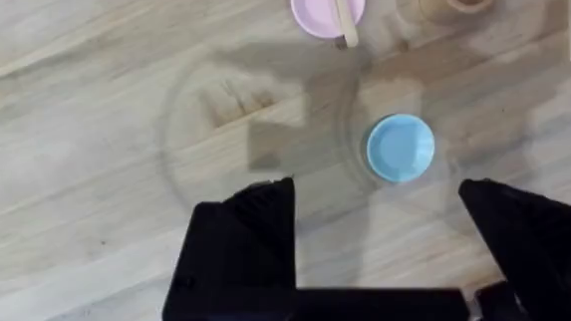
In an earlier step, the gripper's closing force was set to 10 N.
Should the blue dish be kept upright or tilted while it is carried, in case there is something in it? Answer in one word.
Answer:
Upright
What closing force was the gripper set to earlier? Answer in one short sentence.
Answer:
The closing force was set to 10 N.
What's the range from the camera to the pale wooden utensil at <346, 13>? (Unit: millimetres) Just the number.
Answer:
382
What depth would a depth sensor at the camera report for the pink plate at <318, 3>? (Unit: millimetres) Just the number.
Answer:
392
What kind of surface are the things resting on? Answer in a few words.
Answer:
A light wood-grain surface
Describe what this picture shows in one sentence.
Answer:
A robot gripper's black fingers reach over a surface holding a small round blue dish, with a pink dish and a pale stick near the top edge.
